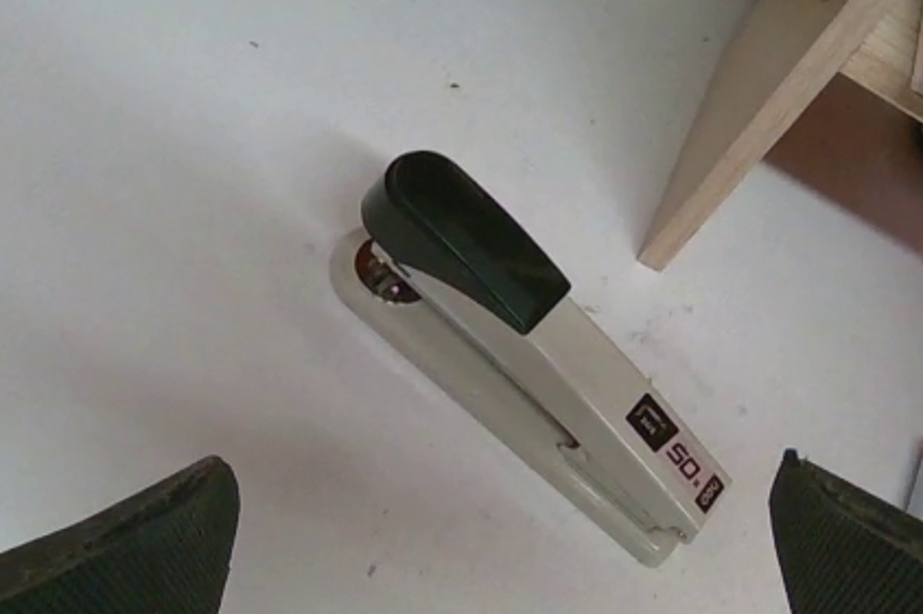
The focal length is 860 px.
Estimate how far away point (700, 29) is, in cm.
42.1
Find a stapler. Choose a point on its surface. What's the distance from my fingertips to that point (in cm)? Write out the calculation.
Where the fingertips would meet: pixel (501, 476), depth ≈ 14.9 cm
Stapler: pixel (447, 276), depth ≈ 25.2 cm
Ahead = object depth - fingertip depth = 25.2 - 14.9 = 10.3 cm
Right of the fingertips ≈ -1.7 cm
Down from the fingertips ≈ -4.6 cm
Straight-line distance = sqrt(ahead^2 + right^2 + down^2) = sqrt(10.3^2 + (-1.7)^2 + (-4.6)^2) = 11.4 cm
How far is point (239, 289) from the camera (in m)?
0.279
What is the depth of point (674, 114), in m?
0.386
